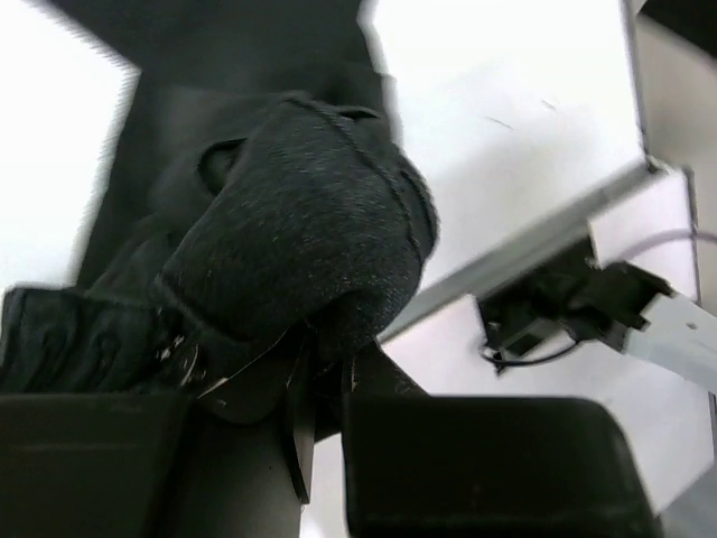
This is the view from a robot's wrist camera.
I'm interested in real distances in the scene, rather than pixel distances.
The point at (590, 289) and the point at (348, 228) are 45 centimetres apart.
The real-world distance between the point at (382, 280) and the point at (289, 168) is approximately 3 centimetres.
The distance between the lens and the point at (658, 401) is 74 centimetres.
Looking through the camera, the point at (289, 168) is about 10 centimetres away.
